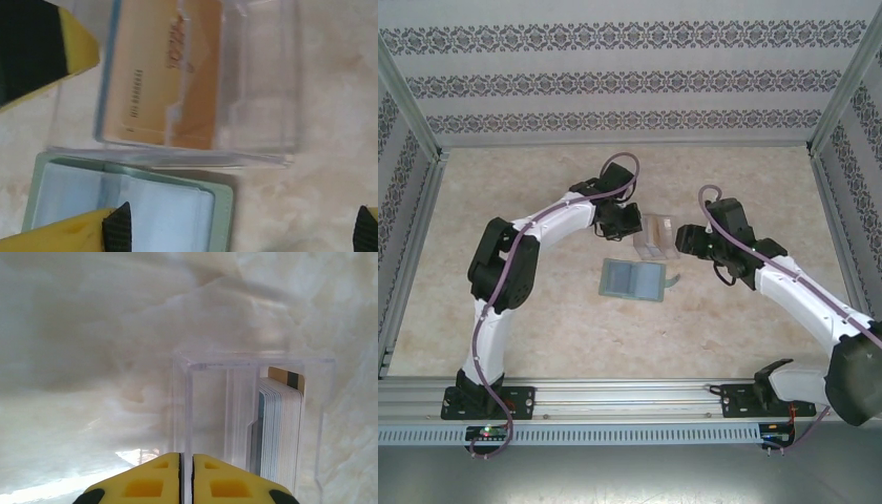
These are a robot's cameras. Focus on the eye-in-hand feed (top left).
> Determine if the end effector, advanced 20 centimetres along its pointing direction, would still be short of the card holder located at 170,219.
No.
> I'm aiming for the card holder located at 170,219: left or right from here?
Left.
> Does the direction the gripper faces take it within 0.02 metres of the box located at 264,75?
No.
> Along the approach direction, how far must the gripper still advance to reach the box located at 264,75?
Roughly 15.5 centimetres.
